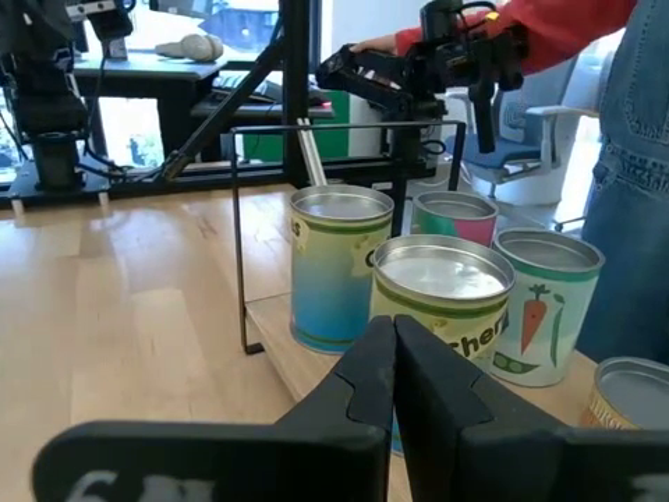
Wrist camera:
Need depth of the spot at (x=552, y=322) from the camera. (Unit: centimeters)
25.3cm

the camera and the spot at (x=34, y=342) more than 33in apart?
no

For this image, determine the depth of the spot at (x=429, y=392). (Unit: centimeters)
7.0cm

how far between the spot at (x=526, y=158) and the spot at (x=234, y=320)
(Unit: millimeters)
2732mm

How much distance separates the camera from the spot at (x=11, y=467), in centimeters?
27.1cm

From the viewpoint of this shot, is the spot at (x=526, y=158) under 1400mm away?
no

